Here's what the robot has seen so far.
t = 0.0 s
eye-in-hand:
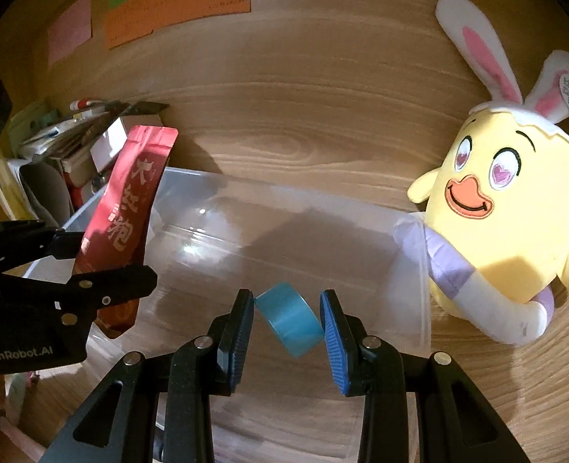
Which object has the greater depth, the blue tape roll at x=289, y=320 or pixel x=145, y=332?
Pixel x=145, y=332

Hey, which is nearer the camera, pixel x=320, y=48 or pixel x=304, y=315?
Pixel x=304, y=315

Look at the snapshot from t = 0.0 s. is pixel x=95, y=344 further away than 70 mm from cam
Yes

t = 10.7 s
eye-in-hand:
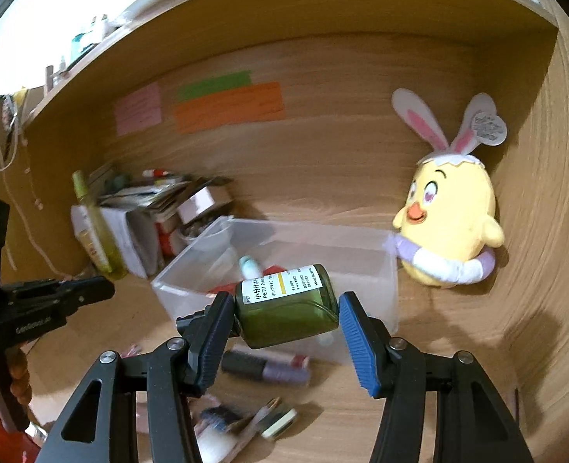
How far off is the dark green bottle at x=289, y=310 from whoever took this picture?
About 113 mm

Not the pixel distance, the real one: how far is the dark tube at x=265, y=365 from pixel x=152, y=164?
About 452 mm

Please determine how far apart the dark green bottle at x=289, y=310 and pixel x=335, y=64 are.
About 349 mm

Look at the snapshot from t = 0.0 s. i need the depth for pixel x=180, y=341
About 156 mm

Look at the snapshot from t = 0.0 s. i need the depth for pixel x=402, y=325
About 122 mm

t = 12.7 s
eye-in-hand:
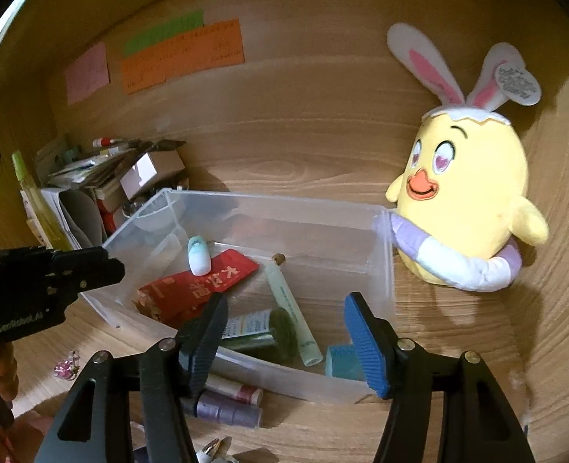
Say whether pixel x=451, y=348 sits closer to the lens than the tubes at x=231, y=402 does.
No

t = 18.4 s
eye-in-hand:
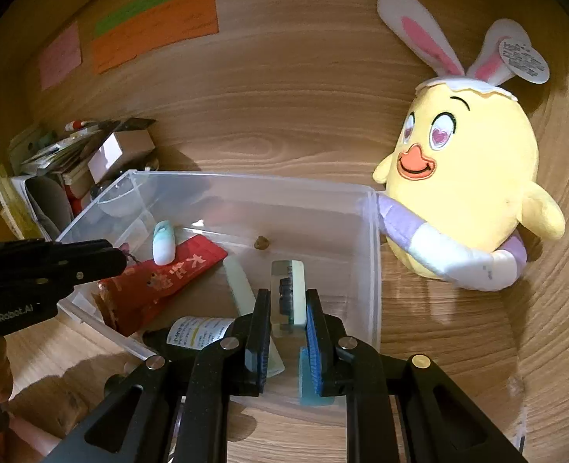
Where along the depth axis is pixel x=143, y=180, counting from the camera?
About 228 mm

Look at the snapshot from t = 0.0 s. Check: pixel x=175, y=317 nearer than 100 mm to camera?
No

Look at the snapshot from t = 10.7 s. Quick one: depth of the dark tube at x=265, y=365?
About 204 mm

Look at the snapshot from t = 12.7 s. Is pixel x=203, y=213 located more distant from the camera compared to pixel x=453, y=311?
Yes

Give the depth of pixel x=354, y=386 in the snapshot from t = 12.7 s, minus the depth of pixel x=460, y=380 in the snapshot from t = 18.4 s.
-21 mm

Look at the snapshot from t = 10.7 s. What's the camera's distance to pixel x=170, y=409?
About 42 mm

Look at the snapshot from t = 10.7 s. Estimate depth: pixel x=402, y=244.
About 263 mm

